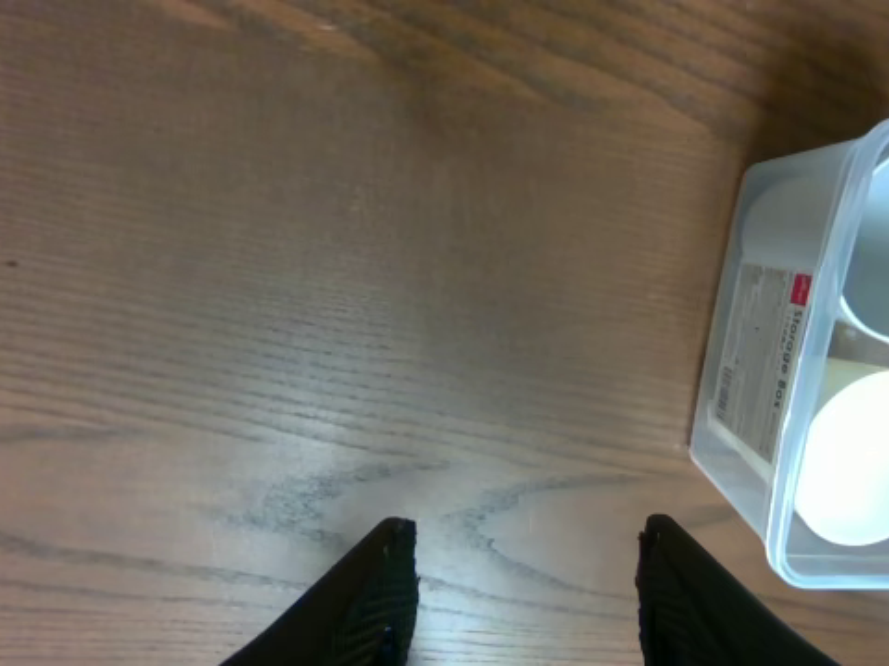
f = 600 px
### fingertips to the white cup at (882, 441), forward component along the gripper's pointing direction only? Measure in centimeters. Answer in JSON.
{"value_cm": 13.2}

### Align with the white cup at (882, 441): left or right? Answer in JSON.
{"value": "right"}

